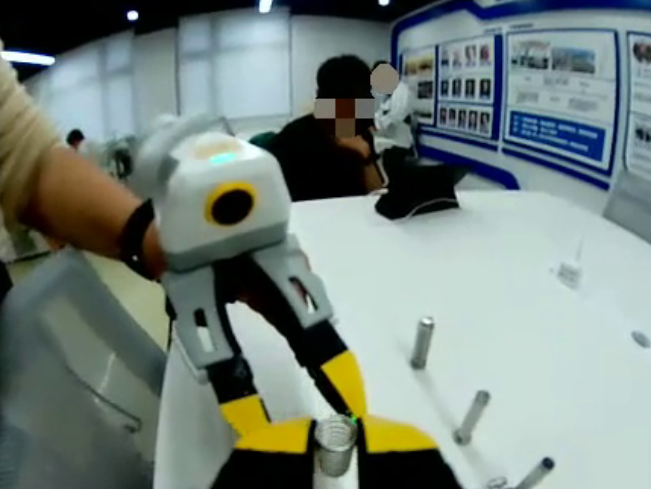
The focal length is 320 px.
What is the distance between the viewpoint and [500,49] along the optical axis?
87.64 inches

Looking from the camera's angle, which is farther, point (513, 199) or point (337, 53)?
point (337, 53)

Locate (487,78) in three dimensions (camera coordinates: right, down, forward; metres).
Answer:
(1.537, -1.645, 2.507)

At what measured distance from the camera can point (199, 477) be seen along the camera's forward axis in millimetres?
181

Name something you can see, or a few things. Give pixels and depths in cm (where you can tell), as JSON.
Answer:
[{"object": "person", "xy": [342, 120], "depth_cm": 95.2}, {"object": "spring", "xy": [333, 442]}]

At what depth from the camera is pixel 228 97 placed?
402.1 cm

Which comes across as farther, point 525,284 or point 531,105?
point 531,105

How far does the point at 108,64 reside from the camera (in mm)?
3327

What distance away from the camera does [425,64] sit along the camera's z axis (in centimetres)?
345.8

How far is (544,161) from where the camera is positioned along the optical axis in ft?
6.92

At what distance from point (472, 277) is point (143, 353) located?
0.45 m

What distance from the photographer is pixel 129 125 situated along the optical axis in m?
3.77

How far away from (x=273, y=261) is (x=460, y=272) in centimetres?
36.2

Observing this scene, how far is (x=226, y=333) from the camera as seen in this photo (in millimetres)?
162

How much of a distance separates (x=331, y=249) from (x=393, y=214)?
0.21m

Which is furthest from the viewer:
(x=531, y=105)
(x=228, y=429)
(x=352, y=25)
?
(x=352, y=25)

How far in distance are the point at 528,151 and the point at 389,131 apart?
1.23 metres

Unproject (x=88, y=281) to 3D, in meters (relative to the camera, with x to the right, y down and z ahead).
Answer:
(-0.228, 0.031, 0.244)
